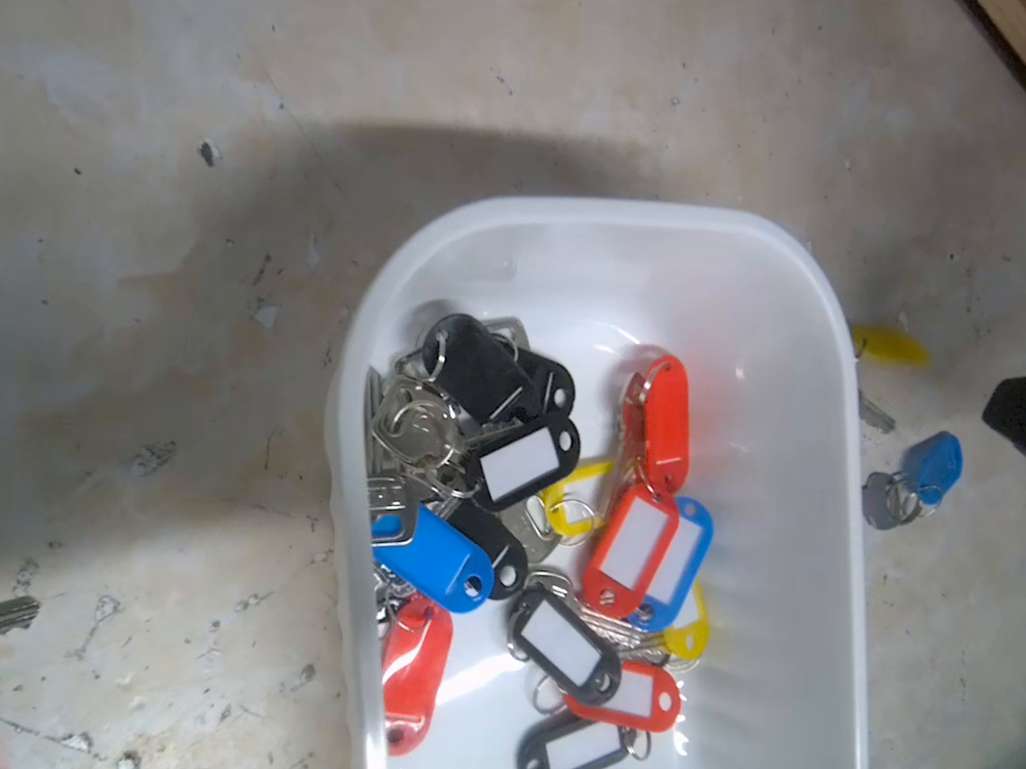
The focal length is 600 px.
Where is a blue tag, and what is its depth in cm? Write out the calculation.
Pixel: (440, 561)
Edge pixels: (418, 589), (459, 530)
Apparent size = sqrt((459 - 418)**2 + (589 - 530)**2) = 72 px
True size ~ 2.2 cm
Distance from the camera = focal length * true size / apparent size = 600 * 2.2 / 72 = 18.3 cm
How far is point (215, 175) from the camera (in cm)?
17.8
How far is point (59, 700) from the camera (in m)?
0.17
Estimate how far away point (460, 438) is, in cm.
19.7
